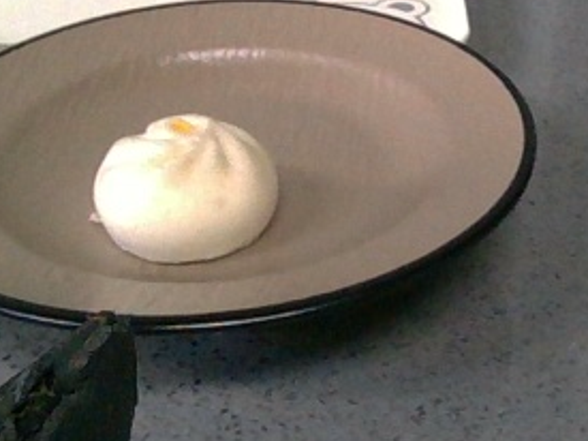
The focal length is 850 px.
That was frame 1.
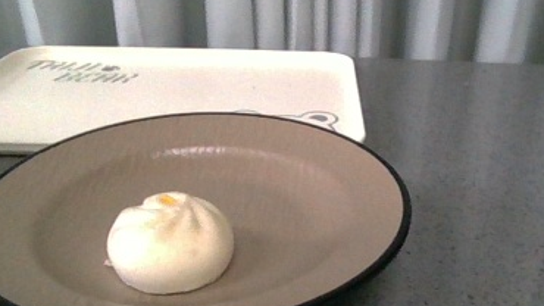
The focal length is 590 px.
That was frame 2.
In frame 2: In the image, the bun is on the left.
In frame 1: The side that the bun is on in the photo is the left.
